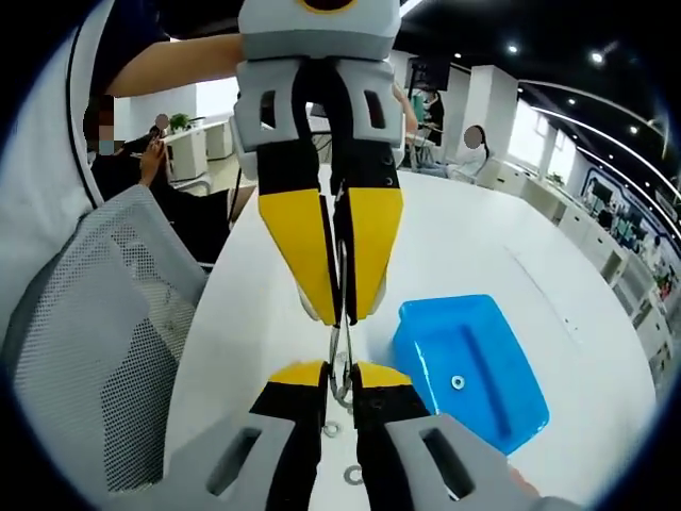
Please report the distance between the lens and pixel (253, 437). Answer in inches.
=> 1.8in
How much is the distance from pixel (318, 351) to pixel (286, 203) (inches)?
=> 7.0in
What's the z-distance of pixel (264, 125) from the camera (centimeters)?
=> 7.5cm
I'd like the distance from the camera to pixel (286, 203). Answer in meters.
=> 0.070m
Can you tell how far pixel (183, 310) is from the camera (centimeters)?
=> 23.6cm
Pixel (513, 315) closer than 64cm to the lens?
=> Yes
